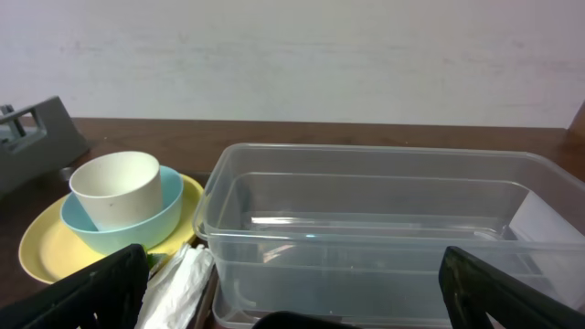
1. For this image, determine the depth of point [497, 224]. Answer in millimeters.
~335 millimeters.
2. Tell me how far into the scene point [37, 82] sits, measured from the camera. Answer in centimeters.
~59.8 centimeters.
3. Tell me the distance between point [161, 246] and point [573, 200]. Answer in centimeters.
~38.7 centimeters.
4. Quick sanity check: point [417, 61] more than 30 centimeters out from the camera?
Yes.
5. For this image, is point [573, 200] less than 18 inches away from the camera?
Yes.
